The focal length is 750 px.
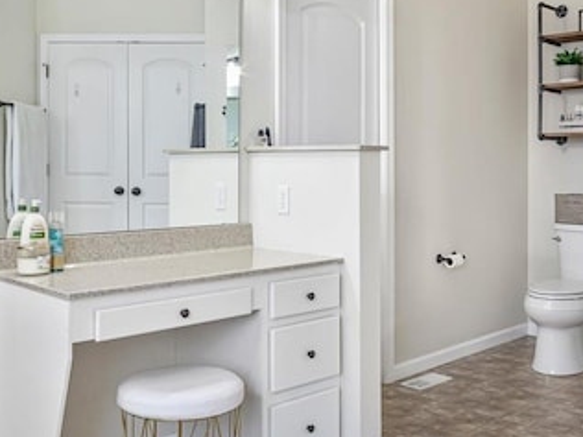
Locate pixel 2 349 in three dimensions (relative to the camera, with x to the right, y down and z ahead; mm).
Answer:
(-918, 413, 2467)

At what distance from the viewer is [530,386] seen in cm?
387

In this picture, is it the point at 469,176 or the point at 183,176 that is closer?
the point at 183,176

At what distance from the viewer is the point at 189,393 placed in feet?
7.41

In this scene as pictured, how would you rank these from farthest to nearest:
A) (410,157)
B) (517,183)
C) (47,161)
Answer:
(517,183), (410,157), (47,161)

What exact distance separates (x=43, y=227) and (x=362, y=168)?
3.66 feet

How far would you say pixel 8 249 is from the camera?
2.51m

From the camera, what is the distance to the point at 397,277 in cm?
401

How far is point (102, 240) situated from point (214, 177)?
0.54m

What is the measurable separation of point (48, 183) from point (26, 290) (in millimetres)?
453

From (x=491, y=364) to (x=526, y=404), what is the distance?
711 mm

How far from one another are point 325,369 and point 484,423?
1.00m

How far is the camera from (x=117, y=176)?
2775 millimetres

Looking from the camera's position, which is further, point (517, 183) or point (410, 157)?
point (517, 183)

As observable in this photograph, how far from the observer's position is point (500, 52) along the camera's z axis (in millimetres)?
4603

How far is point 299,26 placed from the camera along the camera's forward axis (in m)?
3.50

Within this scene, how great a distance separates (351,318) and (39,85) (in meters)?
1.39

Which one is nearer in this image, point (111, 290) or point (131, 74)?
point (111, 290)

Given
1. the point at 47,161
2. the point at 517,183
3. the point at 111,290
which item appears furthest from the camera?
the point at 517,183

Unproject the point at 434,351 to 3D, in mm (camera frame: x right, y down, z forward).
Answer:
(810, 745, 4262)

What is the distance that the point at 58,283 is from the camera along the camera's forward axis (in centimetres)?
228

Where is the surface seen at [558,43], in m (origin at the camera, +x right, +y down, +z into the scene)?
(1.69, -1.11, 4.61)

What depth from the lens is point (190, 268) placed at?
2.58 m
